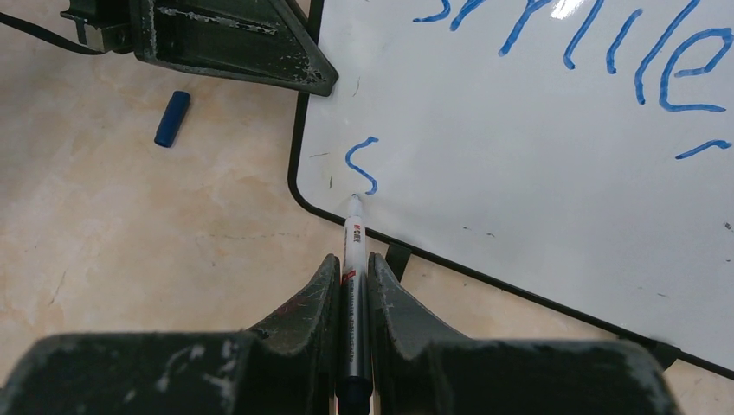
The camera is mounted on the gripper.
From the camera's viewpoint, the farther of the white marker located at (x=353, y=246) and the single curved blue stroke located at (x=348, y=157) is the single curved blue stroke.
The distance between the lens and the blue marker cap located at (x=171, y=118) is 260 mm.
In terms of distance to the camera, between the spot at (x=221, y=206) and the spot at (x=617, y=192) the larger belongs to the spot at (x=221, y=206).
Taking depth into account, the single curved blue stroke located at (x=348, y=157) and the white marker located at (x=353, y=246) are 72 mm apart.
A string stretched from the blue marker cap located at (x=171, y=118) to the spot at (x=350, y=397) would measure 242 mm.
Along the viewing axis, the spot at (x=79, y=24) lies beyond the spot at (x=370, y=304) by 32 mm.
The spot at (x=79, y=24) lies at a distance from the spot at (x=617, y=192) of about 240 mm.
